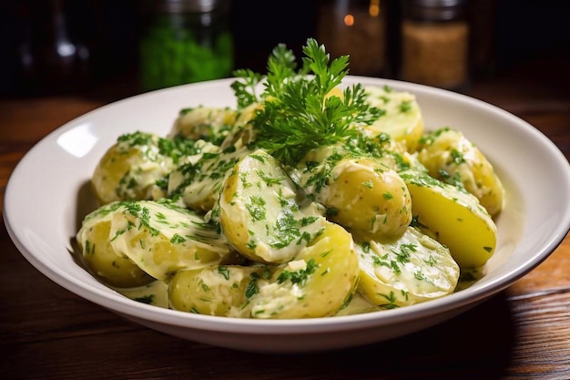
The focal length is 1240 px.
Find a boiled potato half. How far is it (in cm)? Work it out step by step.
Pixel: (151, 238)
Opposite edges: (80, 231), (229, 247)
Size in the image = sqrt((229 - 80)^2 + (247 - 231)^2) = 150 px
Real size: about 6.0 cm
Depth = focal length * real size / size in the image = 1240 * 6.0 / 150 = 49.6 cm
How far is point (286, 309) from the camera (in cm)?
45.1
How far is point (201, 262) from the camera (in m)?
0.48
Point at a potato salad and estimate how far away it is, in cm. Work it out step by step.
Pixel: (291, 202)
Opposite edges: (84, 220), (503, 188)
Size in the image = sqrt((503 - 84)^2 + (220 - 188)^2) = 420 px
Real size: about 17.2 cm
Depth = focal length * real size / size in the image = 1240 * 17.2 / 420 = 50.8 cm
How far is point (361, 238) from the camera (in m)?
0.49
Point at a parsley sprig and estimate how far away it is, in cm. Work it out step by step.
Pixel: (303, 102)
Opposite edges: (238, 100), (378, 109)
Size in the image = sqrt((378 - 238)^2 + (109 - 100)^2) = 140 px
Real size: about 6.0 cm
Depth = focal length * real size / size in the image = 1240 * 6.0 / 140 = 53.1 cm
